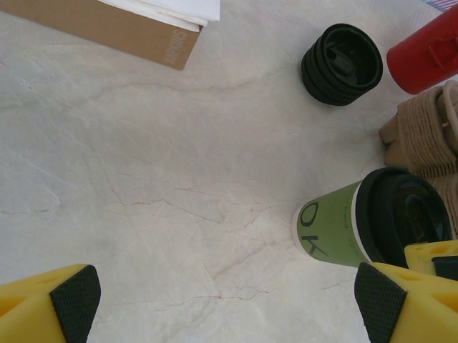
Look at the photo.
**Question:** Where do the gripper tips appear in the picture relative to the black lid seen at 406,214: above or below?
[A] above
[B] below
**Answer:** [B] below

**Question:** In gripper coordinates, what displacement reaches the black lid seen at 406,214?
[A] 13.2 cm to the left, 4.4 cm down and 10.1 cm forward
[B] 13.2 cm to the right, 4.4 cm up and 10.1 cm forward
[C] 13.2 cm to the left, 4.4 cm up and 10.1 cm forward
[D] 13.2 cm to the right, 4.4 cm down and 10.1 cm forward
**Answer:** [D] 13.2 cm to the right, 4.4 cm down and 10.1 cm forward

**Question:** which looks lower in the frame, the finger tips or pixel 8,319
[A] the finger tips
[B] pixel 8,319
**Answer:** [B] pixel 8,319

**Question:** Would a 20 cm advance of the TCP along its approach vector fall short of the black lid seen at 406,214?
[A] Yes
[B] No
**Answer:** [B] No

